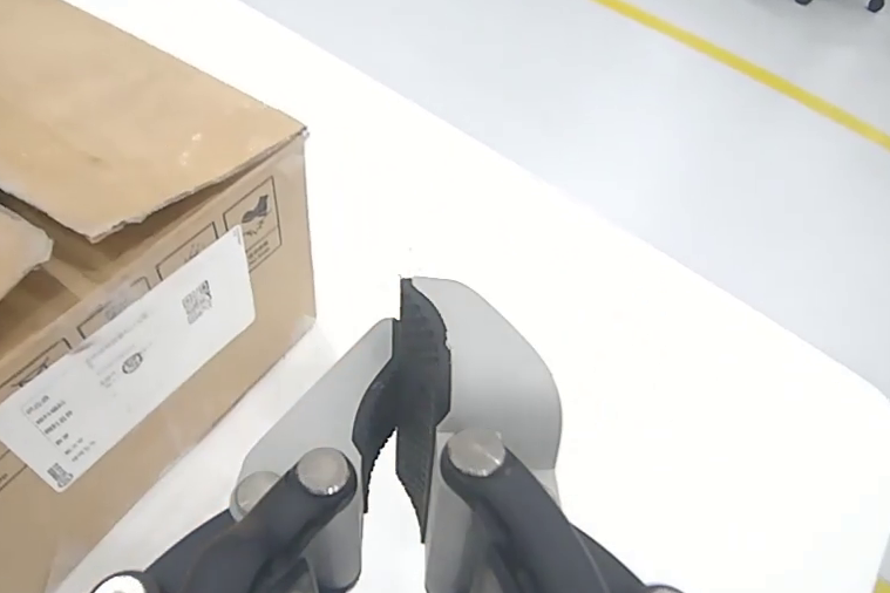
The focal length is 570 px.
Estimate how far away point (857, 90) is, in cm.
180.6
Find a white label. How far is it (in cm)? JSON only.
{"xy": [96, 394], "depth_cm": 24.3}
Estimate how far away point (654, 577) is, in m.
0.323
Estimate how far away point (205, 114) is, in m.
0.265
